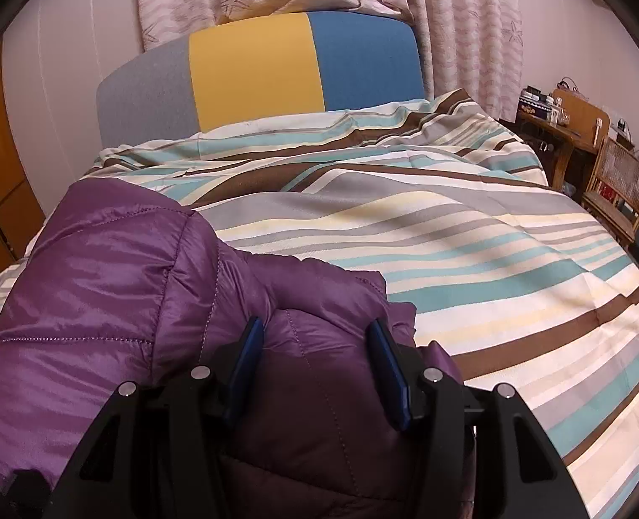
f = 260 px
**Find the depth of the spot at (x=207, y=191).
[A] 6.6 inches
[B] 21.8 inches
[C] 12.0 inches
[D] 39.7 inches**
C

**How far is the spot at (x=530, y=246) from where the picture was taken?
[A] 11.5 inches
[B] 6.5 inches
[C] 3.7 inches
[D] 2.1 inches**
B

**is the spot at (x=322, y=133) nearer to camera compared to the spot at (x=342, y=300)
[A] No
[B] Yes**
A

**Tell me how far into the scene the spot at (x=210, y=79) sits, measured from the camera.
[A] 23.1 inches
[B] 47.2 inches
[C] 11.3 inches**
A

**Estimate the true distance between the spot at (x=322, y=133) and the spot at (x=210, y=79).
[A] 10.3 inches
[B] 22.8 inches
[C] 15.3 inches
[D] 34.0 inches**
C

